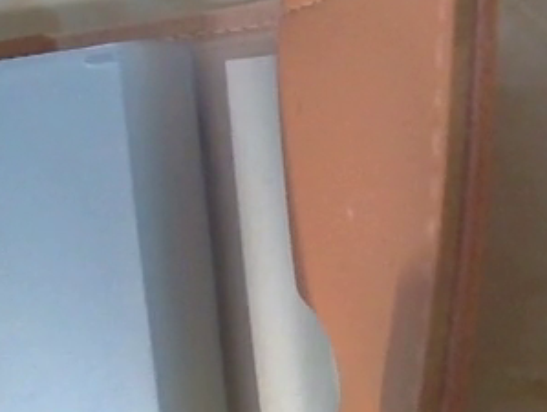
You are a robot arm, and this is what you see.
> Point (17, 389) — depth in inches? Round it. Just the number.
4
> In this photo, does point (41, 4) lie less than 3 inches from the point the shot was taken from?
no
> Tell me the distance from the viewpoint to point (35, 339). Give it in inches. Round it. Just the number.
4
